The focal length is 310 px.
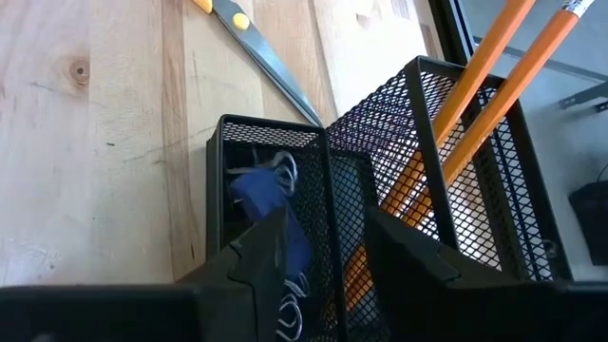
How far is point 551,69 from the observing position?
7.851 ft

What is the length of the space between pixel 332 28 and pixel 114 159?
0.567 ft

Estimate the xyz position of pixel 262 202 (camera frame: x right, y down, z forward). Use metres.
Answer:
(-0.017, 0.015, 0.135)

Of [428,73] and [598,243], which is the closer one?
[428,73]

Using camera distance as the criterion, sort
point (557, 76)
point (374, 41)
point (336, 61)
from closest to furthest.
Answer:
point (336, 61)
point (374, 41)
point (557, 76)

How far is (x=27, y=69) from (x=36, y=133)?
31mm

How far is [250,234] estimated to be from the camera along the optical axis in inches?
3.22

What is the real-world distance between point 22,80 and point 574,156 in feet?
9.389

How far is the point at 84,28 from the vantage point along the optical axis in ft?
0.498

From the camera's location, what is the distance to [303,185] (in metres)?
0.155

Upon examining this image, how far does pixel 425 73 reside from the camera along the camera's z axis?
11.0 centimetres

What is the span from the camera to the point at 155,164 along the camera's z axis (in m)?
0.150

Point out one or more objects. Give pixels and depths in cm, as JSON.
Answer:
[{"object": "blue binder clip", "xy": [258, 194], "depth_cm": 13.5}]

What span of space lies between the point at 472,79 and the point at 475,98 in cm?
1.5

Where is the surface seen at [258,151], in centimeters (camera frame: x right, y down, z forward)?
(-2.1, -0.8, 15.1)

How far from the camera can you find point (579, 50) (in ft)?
8.911

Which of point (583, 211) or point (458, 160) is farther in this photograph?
point (583, 211)

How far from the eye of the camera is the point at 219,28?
187 millimetres
